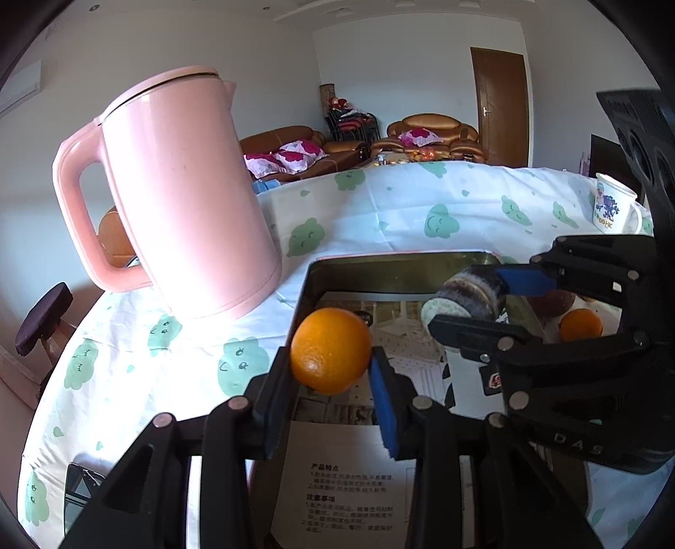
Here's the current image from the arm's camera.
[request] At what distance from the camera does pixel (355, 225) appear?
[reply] ~0.318 metres
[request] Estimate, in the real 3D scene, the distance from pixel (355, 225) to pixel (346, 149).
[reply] ~3.229 metres
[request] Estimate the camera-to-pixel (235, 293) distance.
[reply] ~0.223 metres
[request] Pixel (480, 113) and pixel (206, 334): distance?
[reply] ~4.466 metres
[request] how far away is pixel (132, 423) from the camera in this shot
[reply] ~0.142 metres
